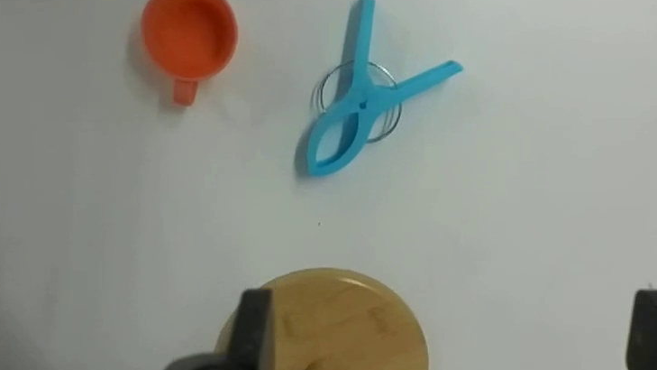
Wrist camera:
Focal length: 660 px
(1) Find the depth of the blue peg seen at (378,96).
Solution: Roughly 0.445 m.
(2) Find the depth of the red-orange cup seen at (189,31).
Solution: Roughly 0.426 m.
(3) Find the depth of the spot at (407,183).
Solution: Roughly 0.475 m.
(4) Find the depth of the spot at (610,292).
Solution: Roughly 0.502 m.
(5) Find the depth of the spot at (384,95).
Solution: Roughly 0.445 m.
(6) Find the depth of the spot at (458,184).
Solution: Roughly 0.476 m.
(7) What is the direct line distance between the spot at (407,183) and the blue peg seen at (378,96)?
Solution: I get 0.069 m.
